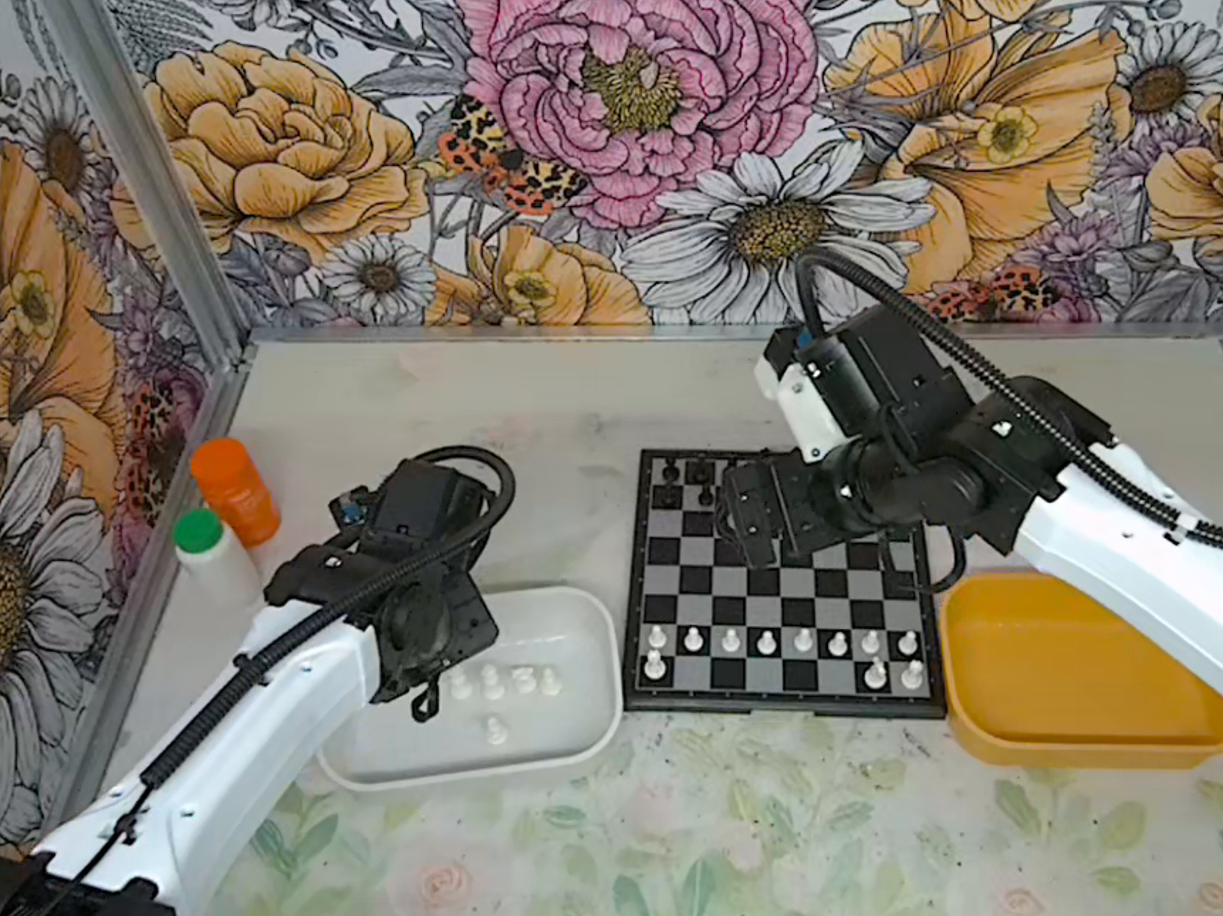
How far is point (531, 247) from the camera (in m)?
1.203
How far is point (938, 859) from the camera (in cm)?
86.2
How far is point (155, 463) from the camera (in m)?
1.121
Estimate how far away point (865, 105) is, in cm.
106.9
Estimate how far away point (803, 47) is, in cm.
102.2
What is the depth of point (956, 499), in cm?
54.8
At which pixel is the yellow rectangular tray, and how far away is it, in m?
(1007, 663), 0.991 m
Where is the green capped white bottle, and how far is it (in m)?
(218, 568), 0.953 m
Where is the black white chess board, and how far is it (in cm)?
(845, 629), 96.4 cm
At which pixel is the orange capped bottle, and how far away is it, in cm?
(226, 469), 97.8 cm
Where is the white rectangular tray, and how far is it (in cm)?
(546, 696), 94.1 cm
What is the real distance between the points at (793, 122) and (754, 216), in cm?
12.3
